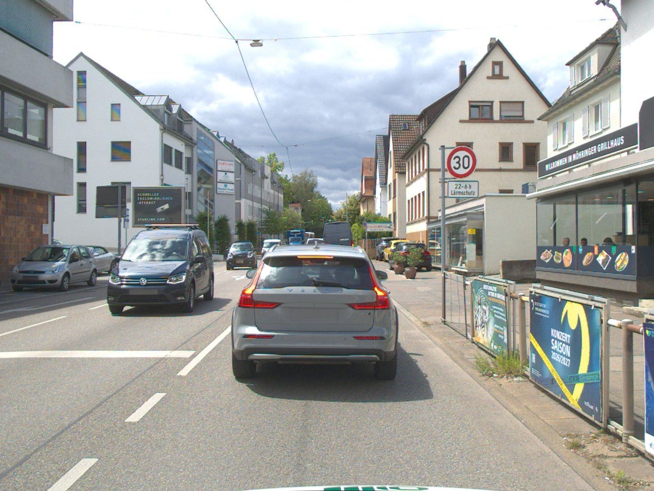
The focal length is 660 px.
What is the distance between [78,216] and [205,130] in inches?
618

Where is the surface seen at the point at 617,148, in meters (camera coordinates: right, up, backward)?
(6.50, 2.07, -14.61)

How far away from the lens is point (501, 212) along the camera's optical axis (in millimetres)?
26311

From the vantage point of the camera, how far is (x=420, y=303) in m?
16.4

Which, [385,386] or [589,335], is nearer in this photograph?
[589,335]

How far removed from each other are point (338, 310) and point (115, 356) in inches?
153

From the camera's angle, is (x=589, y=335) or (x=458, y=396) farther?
(x=458, y=396)

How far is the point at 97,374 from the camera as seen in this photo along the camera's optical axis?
7.68 meters

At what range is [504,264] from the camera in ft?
77.1

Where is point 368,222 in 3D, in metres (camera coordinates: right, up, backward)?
(3.62, 1.90, -57.95)

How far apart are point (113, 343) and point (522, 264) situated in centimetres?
1694

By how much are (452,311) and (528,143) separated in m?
29.8

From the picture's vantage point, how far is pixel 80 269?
22665 millimetres

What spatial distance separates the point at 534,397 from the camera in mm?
6480

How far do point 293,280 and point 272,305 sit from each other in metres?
0.71

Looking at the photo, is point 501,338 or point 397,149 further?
point 397,149

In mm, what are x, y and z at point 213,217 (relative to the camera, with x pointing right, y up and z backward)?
(-9720, 2250, -56517)

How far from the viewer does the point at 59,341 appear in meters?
10.5

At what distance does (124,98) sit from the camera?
2169 inches

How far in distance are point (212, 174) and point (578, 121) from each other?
136 ft

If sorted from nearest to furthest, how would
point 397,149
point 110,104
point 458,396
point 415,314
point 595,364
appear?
point 595,364
point 458,396
point 415,314
point 110,104
point 397,149

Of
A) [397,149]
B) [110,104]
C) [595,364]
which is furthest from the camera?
[397,149]

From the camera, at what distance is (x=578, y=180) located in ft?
54.8
